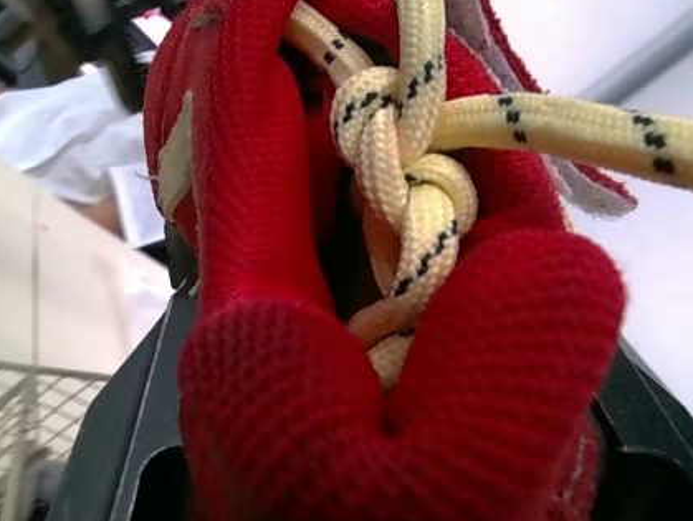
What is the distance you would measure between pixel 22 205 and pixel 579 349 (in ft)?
2.21

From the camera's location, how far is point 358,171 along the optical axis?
0.06 m

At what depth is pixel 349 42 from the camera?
0.233 ft

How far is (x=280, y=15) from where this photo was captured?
0.07 meters

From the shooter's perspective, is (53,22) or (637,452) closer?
(637,452)

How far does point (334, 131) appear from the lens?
0.07 metres

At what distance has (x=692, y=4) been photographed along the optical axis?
893mm

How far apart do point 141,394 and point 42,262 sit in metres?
0.58

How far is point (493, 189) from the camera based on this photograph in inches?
2.47

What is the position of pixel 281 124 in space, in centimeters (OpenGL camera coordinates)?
(-0.6, 1.3, -6.3)

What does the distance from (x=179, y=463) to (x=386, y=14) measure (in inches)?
2.06

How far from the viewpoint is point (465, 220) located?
6.2 centimetres

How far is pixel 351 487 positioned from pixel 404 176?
3.0 centimetres

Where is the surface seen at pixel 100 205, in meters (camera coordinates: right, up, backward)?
(-0.386, 0.085, -0.992)

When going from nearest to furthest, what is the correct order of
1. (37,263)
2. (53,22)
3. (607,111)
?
(607,111) → (53,22) → (37,263)

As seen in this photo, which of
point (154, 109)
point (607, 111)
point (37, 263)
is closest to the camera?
point (607, 111)

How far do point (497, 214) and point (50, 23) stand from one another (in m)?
0.18

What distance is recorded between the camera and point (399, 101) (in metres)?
0.07

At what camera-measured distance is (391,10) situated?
7.2cm

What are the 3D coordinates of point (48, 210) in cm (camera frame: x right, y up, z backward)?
(-31.5, 5.3, -66.8)

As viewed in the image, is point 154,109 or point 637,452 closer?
point 637,452

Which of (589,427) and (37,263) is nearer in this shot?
(589,427)
